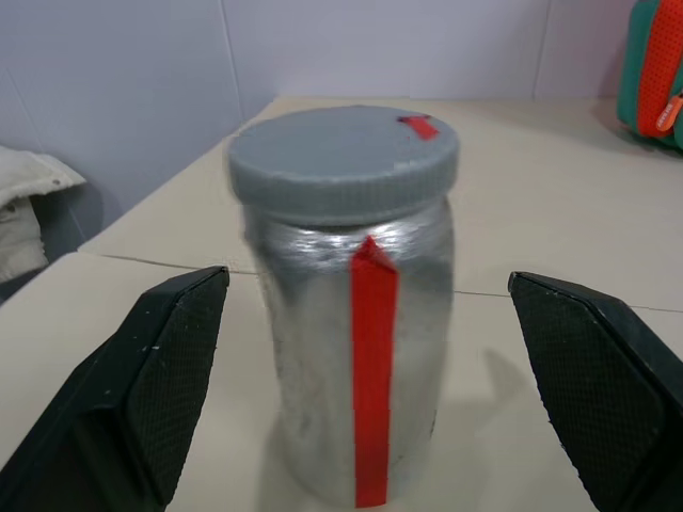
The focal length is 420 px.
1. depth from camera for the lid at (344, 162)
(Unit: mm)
79
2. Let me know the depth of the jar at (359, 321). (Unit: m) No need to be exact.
0.08
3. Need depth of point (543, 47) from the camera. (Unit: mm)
532
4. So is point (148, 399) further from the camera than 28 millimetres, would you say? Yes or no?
yes
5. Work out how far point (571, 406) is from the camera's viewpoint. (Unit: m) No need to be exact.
0.08
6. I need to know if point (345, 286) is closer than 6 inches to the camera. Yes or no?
yes
